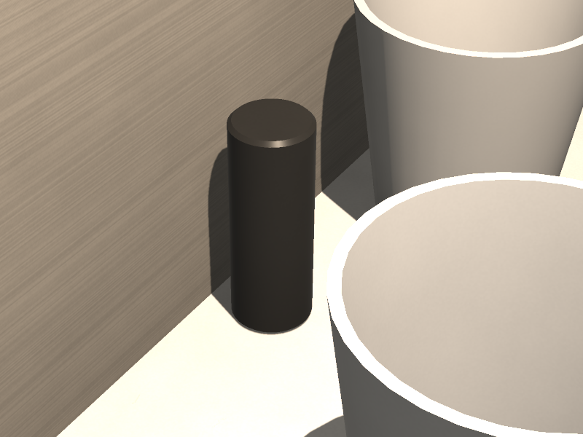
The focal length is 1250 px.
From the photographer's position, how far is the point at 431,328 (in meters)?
0.299

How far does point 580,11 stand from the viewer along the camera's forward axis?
1.297 feet

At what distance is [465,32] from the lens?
424mm

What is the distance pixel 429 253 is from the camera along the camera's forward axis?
0.947 ft

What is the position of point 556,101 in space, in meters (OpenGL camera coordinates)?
(0.077, 0.034, -0.366)

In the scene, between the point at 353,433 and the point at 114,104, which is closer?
the point at 353,433

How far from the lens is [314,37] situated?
0.404 meters

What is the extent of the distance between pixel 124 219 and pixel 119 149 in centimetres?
2.3

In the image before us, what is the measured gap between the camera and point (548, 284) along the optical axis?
296 millimetres

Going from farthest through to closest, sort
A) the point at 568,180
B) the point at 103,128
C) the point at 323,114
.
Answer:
1. the point at 323,114
2. the point at 103,128
3. the point at 568,180

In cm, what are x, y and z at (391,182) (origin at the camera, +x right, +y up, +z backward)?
(3.2, 1.1, -39.8)

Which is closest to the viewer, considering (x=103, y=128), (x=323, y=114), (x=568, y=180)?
(x=568, y=180)

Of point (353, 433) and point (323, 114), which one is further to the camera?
point (323, 114)

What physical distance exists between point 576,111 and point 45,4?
0.564 feet

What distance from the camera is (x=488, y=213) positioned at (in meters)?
0.288

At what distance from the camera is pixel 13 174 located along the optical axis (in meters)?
0.296

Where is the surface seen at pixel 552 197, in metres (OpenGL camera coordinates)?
(0.059, 0.005, -0.285)

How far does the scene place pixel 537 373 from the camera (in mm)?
308

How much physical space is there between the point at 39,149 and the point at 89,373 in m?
0.080

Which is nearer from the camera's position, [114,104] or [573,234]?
[573,234]

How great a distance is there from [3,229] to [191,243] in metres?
0.089

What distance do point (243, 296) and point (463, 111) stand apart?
8.6 cm

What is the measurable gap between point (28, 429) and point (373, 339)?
0.108 meters
